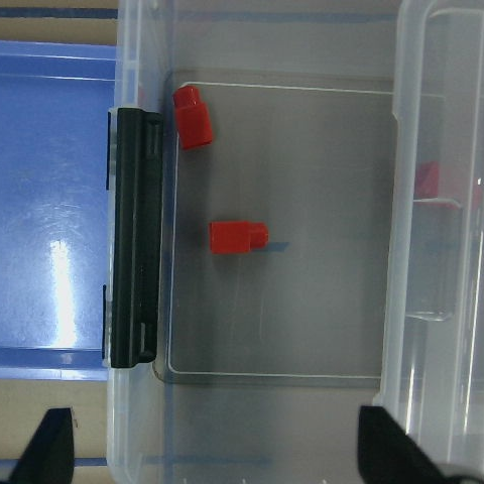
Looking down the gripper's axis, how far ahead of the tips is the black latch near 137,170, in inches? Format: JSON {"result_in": 6.6}
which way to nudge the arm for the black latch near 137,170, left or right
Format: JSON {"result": "left"}
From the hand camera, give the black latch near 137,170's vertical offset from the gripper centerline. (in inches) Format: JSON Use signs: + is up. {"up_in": 3.6}
